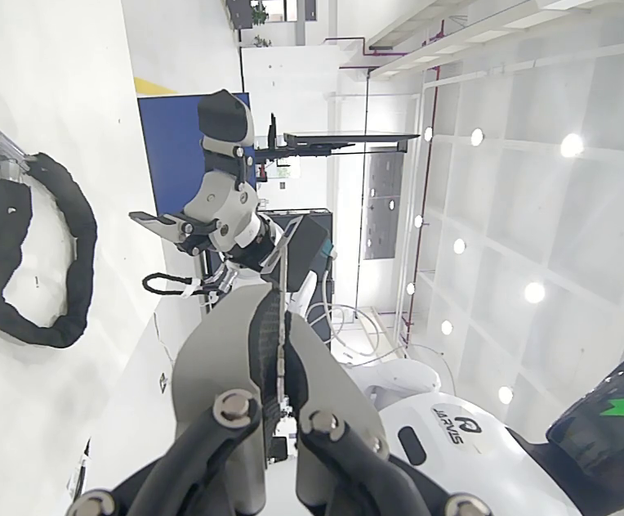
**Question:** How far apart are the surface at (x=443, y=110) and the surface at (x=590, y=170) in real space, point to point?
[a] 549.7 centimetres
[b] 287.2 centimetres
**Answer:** b

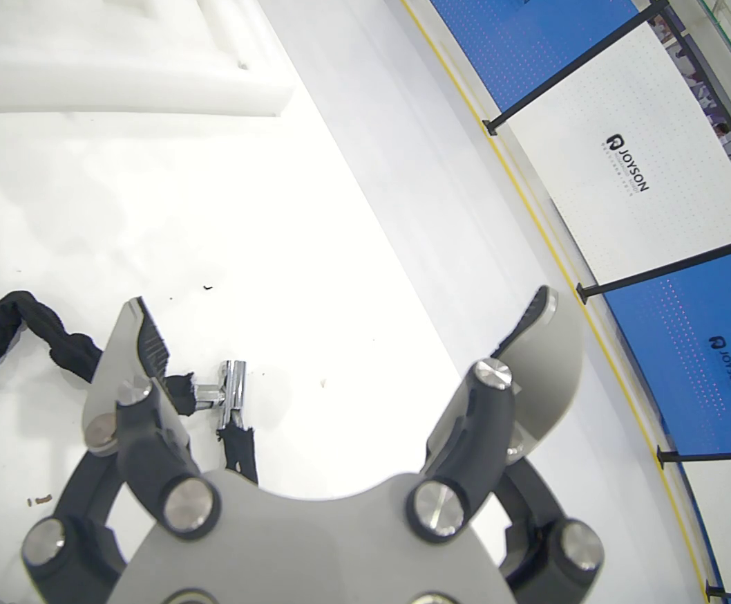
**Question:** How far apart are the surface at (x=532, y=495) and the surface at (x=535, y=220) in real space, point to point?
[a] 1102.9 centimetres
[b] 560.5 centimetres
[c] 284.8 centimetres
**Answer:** c

